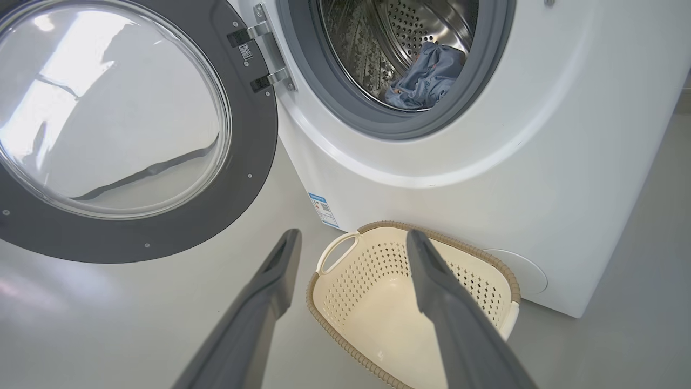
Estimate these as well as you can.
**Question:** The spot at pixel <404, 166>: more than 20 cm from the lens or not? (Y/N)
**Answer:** Y

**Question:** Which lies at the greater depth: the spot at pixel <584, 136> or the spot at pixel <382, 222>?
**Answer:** spot at pixel <382, 222>

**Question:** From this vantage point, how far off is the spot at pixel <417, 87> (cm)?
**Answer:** 42.1

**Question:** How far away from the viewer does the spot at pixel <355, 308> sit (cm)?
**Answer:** 49.6

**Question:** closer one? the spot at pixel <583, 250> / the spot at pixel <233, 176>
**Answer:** spot at pixel <583, 250>

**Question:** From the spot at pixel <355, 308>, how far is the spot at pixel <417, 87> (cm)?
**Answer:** 40.3

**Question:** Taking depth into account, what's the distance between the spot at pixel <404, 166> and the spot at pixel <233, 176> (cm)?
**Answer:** 30.6

